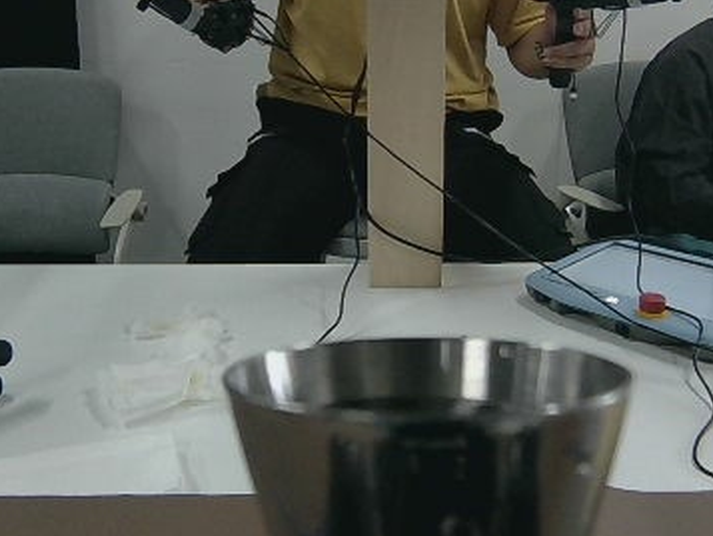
Q: What is the distance between the camera and pixel [596, 297]? Use a full sentence.
A: The depth of pixel [596, 297] is 108.5 cm.
Q: In the actual world, pixel [640, 267] is how far from pixel [144, 313]? Use a full sentence.
A: The Euclidean distance from pixel [640, 267] to pixel [144, 313] measures 61.5 cm.
Q: For this image, is the camera closer to pixel [708, 297] or not, when compared with pixel [12, 99]?
A: yes
Q: How much distance separates the camera from pixel [10, 255]? Use a full sentence.
A: Pixel [10, 255] has a depth from the camera of 212.8 cm.
